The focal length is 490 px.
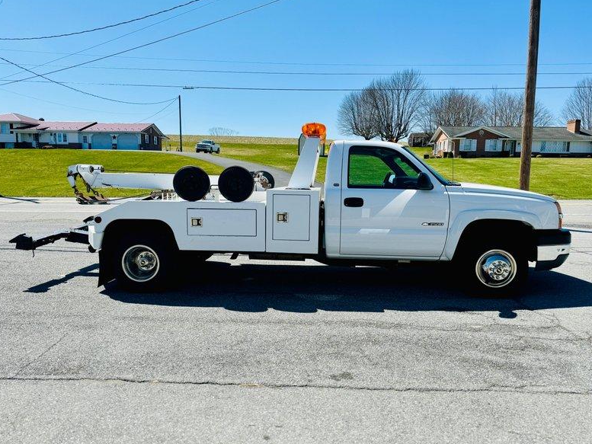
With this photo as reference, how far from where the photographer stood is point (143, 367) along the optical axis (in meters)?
4.17

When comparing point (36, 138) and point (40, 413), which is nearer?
point (40, 413)

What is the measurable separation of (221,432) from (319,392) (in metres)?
0.87

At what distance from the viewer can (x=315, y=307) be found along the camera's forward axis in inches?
232

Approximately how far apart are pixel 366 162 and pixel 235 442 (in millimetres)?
4059

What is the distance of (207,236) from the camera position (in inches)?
243

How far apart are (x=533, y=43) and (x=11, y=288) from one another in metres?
13.7

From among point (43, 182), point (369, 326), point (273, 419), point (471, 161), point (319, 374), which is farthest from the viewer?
point (471, 161)

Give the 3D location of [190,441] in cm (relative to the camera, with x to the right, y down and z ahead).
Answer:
(-67, 138, 310)

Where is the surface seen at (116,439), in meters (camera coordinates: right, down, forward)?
(-1.13, 1.37, 3.10)

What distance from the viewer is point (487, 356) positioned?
14.7ft

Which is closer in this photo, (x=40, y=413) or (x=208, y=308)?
(x=40, y=413)

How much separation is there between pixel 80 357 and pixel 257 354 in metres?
1.57

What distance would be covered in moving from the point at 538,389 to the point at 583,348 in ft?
4.01

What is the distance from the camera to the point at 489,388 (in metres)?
3.87

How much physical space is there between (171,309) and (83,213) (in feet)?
35.0

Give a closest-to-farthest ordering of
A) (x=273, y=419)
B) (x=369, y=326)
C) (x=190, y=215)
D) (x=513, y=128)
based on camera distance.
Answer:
(x=273, y=419), (x=369, y=326), (x=190, y=215), (x=513, y=128)

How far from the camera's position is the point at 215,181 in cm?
754

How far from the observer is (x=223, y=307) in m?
5.87

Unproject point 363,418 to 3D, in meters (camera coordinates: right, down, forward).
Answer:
(0.46, 1.35, 3.39)

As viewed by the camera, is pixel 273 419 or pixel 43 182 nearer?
pixel 273 419

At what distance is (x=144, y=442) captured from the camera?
308cm

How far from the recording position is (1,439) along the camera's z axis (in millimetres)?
3105
